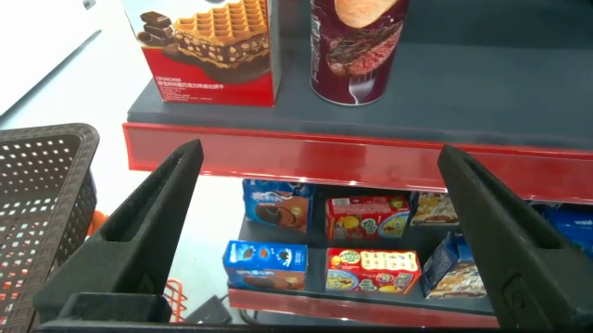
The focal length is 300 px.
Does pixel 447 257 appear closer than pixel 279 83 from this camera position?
No

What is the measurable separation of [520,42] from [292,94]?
0.243m

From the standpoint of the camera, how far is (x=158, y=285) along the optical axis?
8.8 cm

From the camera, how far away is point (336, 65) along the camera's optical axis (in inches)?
8.65

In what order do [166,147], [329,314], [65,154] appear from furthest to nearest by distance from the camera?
[329,314] → [65,154] → [166,147]

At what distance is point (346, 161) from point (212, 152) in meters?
0.105

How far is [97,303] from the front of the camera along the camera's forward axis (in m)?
0.062

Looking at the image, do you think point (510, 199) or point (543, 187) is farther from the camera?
point (543, 187)

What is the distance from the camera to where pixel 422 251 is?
0.566 meters

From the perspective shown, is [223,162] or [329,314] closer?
[223,162]

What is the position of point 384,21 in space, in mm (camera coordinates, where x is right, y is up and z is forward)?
(56, 95, 192)

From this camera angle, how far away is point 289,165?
0.239 meters

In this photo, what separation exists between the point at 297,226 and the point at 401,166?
381 millimetres

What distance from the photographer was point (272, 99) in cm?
24.1

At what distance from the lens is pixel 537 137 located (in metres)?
0.220

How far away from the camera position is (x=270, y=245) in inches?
19.22

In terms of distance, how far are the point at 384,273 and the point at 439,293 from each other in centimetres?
10.8

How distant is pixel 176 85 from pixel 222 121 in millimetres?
46

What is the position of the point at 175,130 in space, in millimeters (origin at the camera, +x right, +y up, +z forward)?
(-93, 32, 236)

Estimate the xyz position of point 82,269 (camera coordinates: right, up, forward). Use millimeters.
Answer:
(-50, -23, 70)

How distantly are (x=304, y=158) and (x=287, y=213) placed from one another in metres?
0.350

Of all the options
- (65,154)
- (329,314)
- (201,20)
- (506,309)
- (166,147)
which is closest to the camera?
(506,309)

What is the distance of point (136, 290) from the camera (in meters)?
0.075
